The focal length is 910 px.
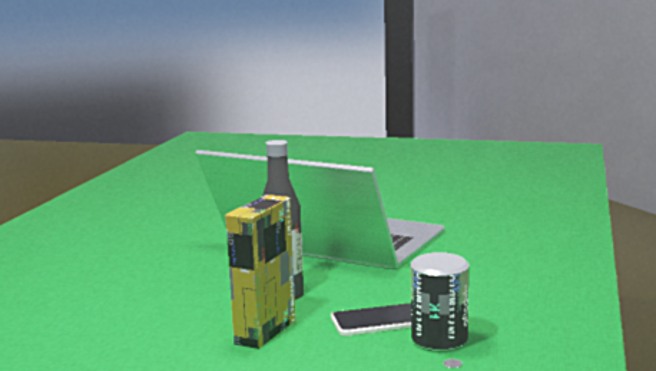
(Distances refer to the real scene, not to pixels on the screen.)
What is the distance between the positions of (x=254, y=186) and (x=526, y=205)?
0.587 metres

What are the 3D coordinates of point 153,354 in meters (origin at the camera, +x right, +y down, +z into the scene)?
(-0.222, 0.216, 1.168)

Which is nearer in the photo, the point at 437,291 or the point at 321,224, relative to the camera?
the point at 437,291

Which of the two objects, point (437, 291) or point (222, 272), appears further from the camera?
point (222, 272)

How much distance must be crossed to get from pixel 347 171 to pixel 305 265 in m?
0.210

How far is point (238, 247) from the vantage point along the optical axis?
1.144m

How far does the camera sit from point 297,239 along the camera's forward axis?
1308mm

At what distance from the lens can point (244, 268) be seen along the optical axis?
1.148 m

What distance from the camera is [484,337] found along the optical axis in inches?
46.47

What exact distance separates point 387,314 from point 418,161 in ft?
3.014

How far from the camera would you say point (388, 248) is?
1.406 meters

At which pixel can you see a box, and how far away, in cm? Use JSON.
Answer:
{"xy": [261, 270], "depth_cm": 115.7}

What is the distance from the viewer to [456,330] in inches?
44.71

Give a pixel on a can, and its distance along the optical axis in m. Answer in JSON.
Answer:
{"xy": [440, 301], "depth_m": 1.121}

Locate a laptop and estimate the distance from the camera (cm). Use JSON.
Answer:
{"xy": [327, 208], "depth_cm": 140.7}

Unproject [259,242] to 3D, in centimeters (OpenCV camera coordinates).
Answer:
(-8.6, 7.2, 114.7)

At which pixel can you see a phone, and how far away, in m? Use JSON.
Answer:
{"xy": [373, 320], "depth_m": 1.227}

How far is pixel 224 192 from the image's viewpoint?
4.897 feet

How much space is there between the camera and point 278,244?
3.906 feet

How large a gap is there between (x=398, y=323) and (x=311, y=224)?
291 mm
